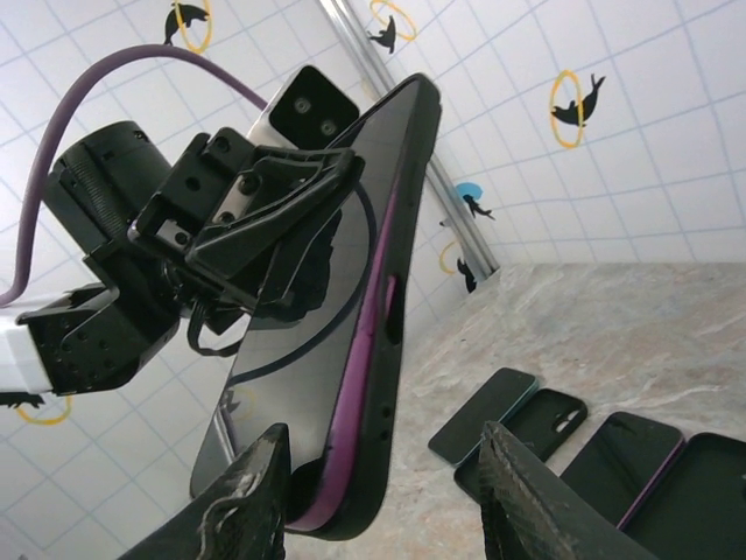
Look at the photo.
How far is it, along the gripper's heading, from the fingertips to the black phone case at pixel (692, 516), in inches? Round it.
Roughly 6 in
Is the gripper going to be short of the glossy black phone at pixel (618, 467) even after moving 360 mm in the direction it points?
No
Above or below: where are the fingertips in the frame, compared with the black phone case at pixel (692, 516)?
Above
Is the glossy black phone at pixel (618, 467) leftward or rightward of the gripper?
Right
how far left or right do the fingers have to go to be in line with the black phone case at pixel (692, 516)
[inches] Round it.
Right 9 in
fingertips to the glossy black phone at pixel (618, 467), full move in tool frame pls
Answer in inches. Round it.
Right 8 in, down 9 in, forward 8 in
